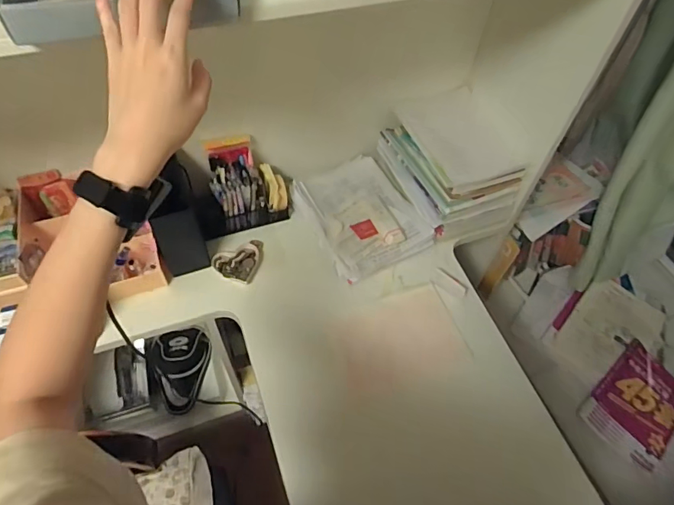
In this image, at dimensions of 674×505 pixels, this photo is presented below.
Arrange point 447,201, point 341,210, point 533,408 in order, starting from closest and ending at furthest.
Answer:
point 533,408 < point 447,201 < point 341,210

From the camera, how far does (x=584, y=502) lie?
0.793 m

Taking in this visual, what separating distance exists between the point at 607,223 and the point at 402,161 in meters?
0.662

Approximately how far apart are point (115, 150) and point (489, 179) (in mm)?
797

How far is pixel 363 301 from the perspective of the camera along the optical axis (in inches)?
38.60

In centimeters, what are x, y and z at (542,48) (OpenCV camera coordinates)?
(41.2, -41.2, 90.8)

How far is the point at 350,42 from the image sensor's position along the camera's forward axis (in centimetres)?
116.2

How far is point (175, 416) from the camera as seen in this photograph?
1.422 m

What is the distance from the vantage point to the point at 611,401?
1287mm

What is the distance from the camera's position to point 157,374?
1.444 metres

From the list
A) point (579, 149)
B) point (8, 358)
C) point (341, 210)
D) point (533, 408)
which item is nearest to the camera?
point (8, 358)

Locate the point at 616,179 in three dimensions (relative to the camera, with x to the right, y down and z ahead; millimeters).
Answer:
(740, -196, 1206)

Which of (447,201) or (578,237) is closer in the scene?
(447,201)

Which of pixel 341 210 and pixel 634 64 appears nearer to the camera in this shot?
pixel 341 210

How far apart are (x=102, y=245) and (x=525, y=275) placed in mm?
1419

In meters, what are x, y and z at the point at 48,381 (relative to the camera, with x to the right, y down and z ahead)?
(-0.219, 0.098, 0.355)

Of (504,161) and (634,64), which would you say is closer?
(504,161)

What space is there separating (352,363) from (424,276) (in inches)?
10.19

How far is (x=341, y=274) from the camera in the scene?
1.004 meters

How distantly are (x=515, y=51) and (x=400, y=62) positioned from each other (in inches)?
11.75

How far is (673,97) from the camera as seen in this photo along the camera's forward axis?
1066mm

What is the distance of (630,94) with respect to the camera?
1384mm

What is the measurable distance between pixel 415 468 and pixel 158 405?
834mm
